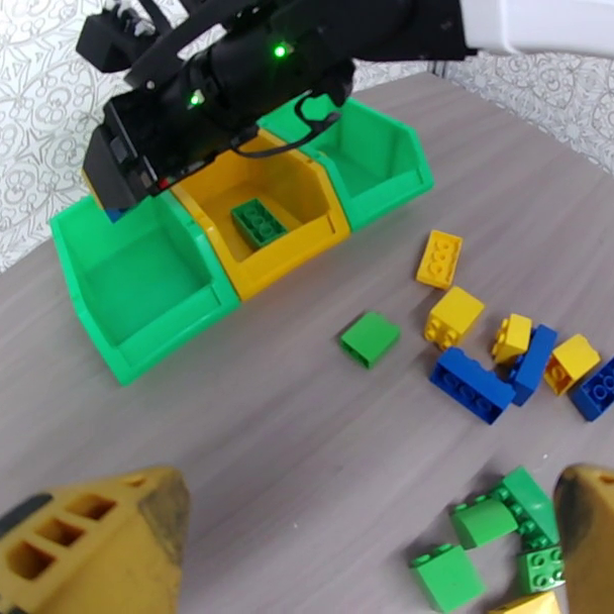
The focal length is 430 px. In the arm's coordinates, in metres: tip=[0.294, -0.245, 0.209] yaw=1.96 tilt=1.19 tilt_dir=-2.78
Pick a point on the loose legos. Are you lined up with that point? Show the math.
Loose legos: at (470, 382)
Spot straight below the gripper: (343, 558)
Offset right in the image ≈ 0.090 m
Offset up in the image ≈ 0.123 m
Image right, in the arm's axes = (cos(yaw), sin(yaw)) = (cos(1.96), sin(1.96)) = (-0.379, 0.925)
Image up, in the arm's axes = (-sin(yaw), cos(yaw)) = (-0.925, -0.379)
Move = offset right · image right + offset up · image up = 0.090 · (-0.379, 0.925) + 0.123 · (-0.925, -0.379) = (-0.148, 0.037) m
Target = tip + move = (0.294, -0.245) + (-0.148, 0.037) = (0.146, -0.208) m
Distance to move = √((-0.148)² + 0.037²) = 0.153 m
Lined up (within 0.02 m)? 0.153 ≥ 0.02, so no
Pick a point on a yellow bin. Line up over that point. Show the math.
Yellow bin: at (278, 265)
Spot straight below the gripper: (343, 558)
Offset right in the image ≈ -0.059 m
Offset up in the image ≈ 0.224 m
Image right, in the arm's axes = (cos(yaw), sin(yaw)) = (cos(1.96), sin(1.96)) = (-0.379, 0.925)
Image up, in the arm's axes = (-sin(yaw), cos(yaw)) = (-0.925, -0.379)
Move = offset right · image right + offset up · image up = -0.059 · (-0.379, 0.925) + 0.224 · (-0.925, -0.379) = (-0.185, -0.139) m
Target = tip + move = (0.294, -0.245) + (-0.185, -0.139) = (0.109, -0.384) m
Distance to move = √((-0.185)² + (-0.139)²) = 0.231 m
Already lined up (within 0.02 m)? 0.231 ≥ 0.02, so no
